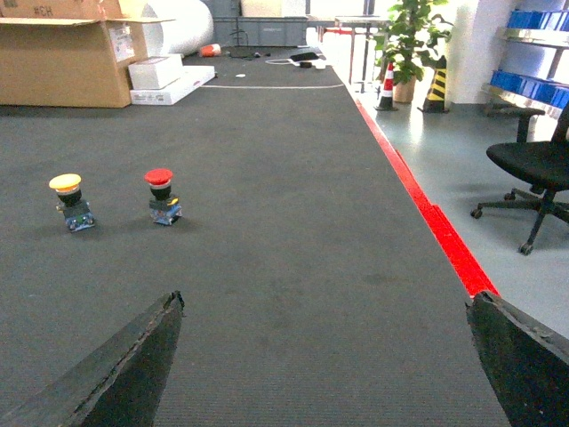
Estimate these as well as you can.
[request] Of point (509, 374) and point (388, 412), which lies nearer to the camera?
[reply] Point (509, 374)
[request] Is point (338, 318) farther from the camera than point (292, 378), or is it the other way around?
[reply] Point (338, 318)
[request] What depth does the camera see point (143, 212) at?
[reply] About 57.4 cm
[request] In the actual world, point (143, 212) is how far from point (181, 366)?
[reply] About 31.6 cm
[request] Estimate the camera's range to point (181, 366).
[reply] About 33.1 cm
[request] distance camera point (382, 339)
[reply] About 36.1 cm
